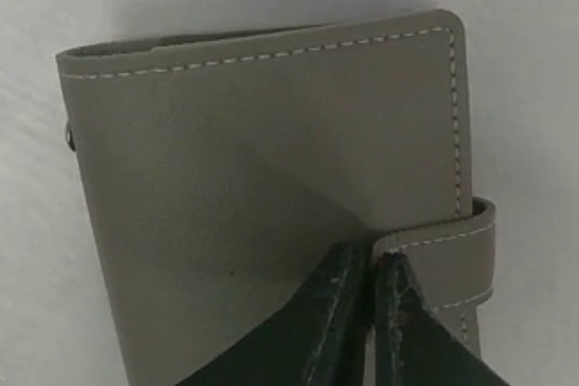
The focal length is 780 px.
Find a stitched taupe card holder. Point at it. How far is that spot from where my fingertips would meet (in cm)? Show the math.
Where the fingertips would meet: pixel (371, 265), depth ≈ 14.9 cm
Stitched taupe card holder: pixel (272, 142), depth ≈ 14.4 cm
Ahead = object depth - fingertip depth = 14.4 - 14.9 = -0.5 cm
Right of the fingertips ≈ -1.8 cm
Down from the fingertips ≈ -2.4 cm
Total distance = sqrt(ahead^2 + right^2 + down^2) = sqrt((-0.5)^2 + (-1.8)^2 + (-2.4)^2) = 3.0 cm
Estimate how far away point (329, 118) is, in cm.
14.6
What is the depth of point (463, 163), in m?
0.16
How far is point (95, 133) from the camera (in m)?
0.14
